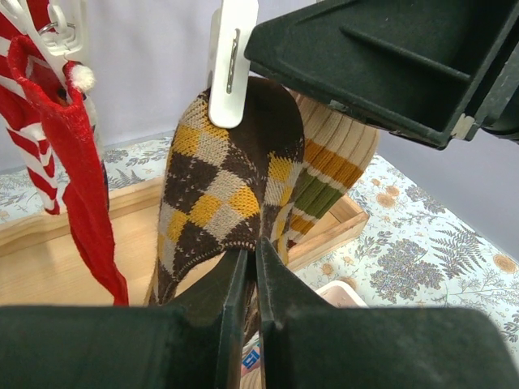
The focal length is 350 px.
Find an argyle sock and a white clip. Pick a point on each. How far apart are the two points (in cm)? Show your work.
Argyle sock: at (233, 168), depth: about 14.3 cm
White clip: at (233, 20), depth: about 13.6 cm
Offset across the image: about 5.7 cm
Depth offset = 14.3 - 13.6 = 0.7 cm
Distance = sqrt(offset across the image^2 + depth offset^2) = sqrt(5.7^2 + 0.7^2) = 5.7 cm
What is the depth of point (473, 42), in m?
0.13
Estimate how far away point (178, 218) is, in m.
0.14
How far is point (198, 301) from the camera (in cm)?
7.9
